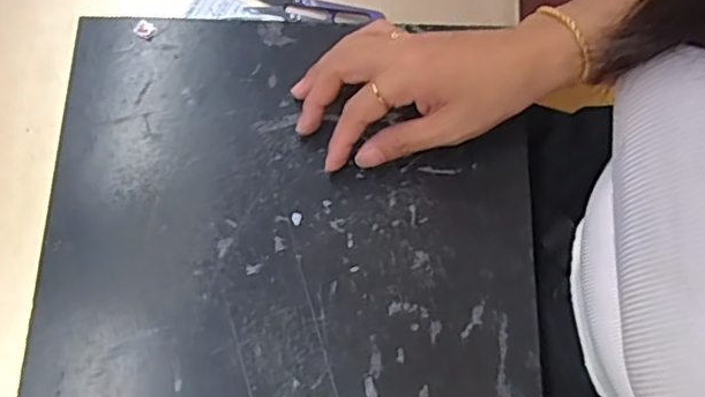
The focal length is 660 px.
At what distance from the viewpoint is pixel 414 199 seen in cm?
42.0

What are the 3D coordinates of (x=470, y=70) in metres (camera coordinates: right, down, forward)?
(0.065, -0.071, 0.379)

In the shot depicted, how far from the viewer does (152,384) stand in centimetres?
37.4

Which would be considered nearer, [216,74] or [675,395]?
[675,395]

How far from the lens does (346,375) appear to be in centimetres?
38.3

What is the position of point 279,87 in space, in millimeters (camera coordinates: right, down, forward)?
(-49, -74, 440)

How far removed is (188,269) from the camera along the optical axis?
1.305 ft

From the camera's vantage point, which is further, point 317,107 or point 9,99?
point 9,99

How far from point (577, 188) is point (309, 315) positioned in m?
0.195

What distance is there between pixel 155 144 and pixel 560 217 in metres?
0.265

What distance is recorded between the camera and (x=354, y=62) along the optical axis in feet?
1.308

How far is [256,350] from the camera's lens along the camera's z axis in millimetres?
384

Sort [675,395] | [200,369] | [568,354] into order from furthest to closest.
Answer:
[568,354], [200,369], [675,395]

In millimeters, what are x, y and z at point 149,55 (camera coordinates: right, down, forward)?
(-137, -96, 441)

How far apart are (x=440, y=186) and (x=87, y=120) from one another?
9.13 inches

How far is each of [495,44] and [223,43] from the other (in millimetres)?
179

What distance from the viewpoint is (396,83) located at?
0.380m

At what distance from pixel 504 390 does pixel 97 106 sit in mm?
310

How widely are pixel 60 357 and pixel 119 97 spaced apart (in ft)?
0.557

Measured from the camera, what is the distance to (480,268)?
408 millimetres

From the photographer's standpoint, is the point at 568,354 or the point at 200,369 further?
the point at 568,354

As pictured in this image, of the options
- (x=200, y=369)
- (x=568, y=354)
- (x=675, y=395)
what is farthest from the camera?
(x=568, y=354)

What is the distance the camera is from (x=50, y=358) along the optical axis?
375mm
